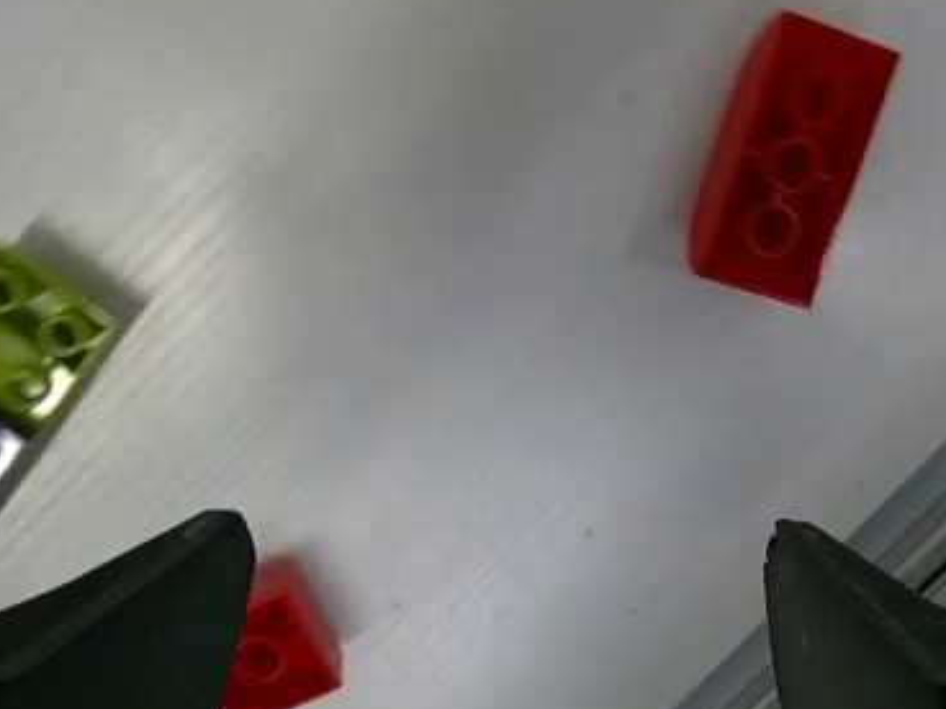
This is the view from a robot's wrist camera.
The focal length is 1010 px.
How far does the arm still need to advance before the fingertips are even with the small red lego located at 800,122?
125 mm
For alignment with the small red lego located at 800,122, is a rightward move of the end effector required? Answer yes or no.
yes
